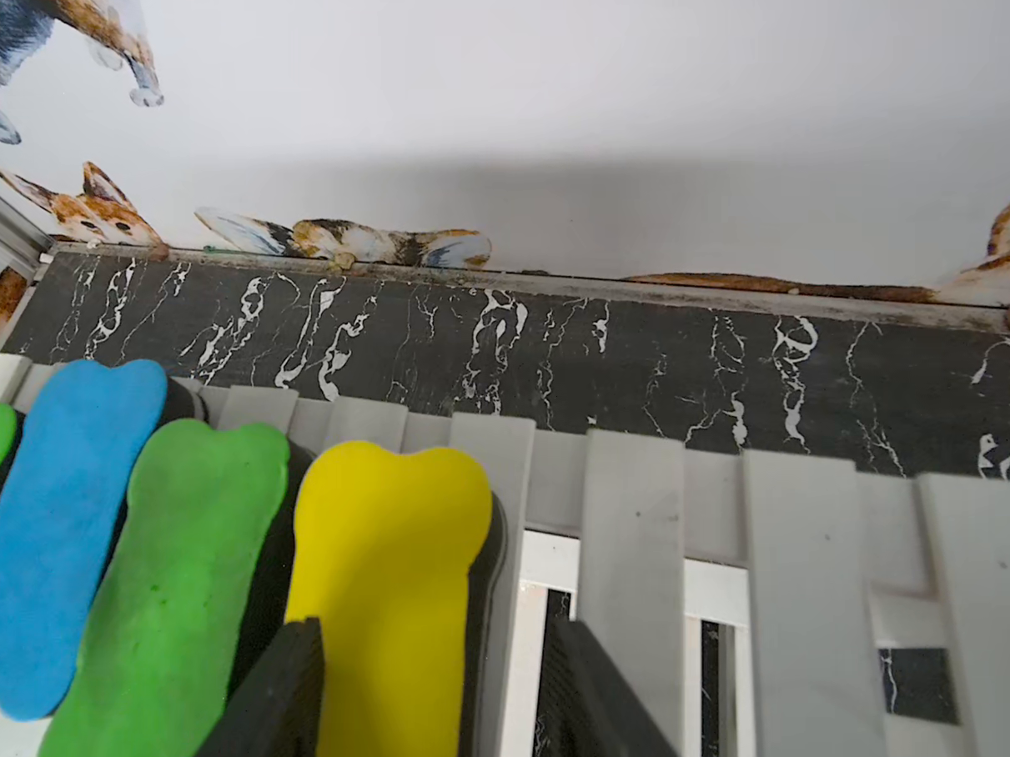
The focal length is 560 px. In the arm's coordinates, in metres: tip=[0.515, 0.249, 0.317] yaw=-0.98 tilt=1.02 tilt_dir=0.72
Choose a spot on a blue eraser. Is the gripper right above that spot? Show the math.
Blue eraser: pixel (2, 654)
Spot straight below the gripper: (440, 649)
Gap right in the picture ≈ -0.089 m
Gap up in the picture ≈ 0.001 m
Picture right, in the arm's axes = (cos(yaw), sin(yaw)) = (cos(-0.98), sin(-0.98)) = (0.557, -0.830)
Picture up, in the arm's axes = (-sin(yaw), cos(yaw)) = (0.830, 0.557)
Move = gap right × picture right + gap up × picture up = -0.089 × (0.557, -0.830) + 0.001 × (0.830, 0.557) = (-0.049, 0.074) m
New position = tip + move = (0.515, 0.249) + (-0.049, 0.074) = (0.466, 0.323) m
Distance to move = √((-0.049)² + 0.074²) = 0.089 m
Lined up (within 0.02 m)? 0.089 ≥ 0.02, so no
